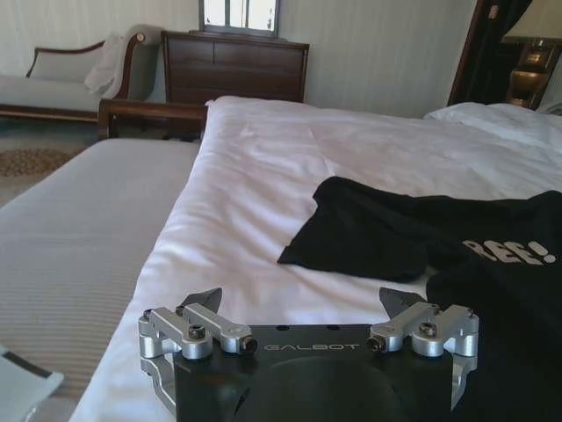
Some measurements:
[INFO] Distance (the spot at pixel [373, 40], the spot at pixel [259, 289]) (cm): 338.4
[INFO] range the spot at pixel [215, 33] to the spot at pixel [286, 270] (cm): 283.2
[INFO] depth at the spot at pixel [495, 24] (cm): 300.7
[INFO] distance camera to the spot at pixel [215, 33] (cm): 275.1
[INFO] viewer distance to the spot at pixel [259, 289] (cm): 37.9
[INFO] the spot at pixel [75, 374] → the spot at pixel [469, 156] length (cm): 98.4
